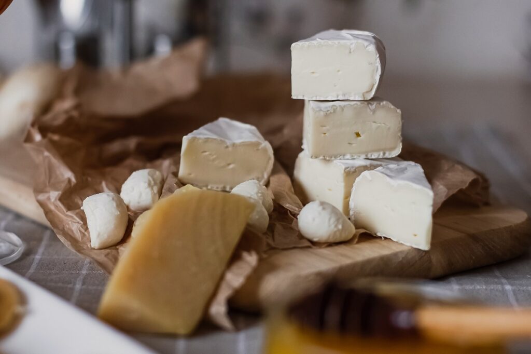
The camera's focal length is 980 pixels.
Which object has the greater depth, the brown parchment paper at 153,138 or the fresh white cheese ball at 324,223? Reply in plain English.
My answer is the brown parchment paper.
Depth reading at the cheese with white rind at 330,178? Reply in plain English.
Around 0.621 metres.
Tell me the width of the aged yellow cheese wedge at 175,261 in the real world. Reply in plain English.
0.052 metres or so.
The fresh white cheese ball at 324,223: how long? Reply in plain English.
I make the fresh white cheese ball at 324,223 about 0.034 metres.
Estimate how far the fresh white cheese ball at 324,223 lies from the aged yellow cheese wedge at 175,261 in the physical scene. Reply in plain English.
approx 0.098 metres
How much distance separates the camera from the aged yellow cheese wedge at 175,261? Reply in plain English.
Somewhere near 0.514 metres.
